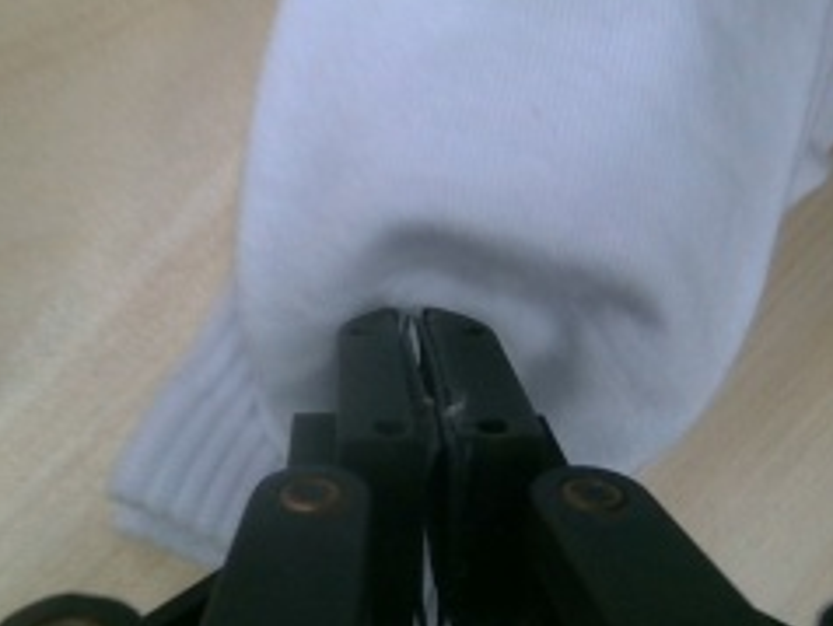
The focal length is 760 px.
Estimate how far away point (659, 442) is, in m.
0.106
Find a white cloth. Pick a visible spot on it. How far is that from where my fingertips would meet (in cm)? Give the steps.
Where the fingertips would meet: at (401, 376), depth ≈ 11.4 cm
White cloth: at (568, 78), depth ≈ 9.6 cm
Ahead = object depth − fingertip depth = 9.6 − 11.4 = -1.8 cm
Right of the fingertips ≈ 2.0 cm
Down from the fingertips ≈ -3.9 cm
Straight-line distance = √(ahead² + right² + down²) = √((-1.8)² + 2.0² + (-3.9)²) = 4.7 cm
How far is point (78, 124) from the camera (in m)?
0.126
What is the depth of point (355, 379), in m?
0.078
